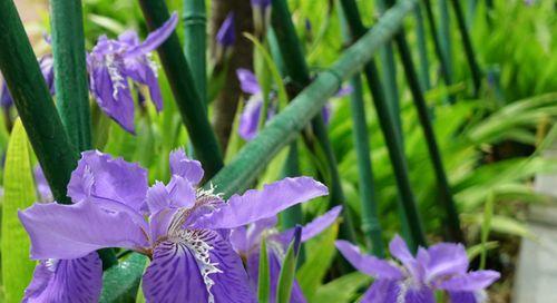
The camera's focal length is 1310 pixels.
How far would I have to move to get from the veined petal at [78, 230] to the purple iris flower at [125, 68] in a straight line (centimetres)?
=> ~24 cm
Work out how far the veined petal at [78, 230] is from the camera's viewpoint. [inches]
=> The veined petal at [78, 230] sits about 23 in away.
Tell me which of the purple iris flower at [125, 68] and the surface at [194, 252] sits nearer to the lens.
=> The surface at [194, 252], by the look of it.
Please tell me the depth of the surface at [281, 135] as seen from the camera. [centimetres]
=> Approximately 88 cm.
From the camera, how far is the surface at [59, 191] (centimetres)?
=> 64 cm or so.
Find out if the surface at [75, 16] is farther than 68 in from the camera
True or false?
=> False
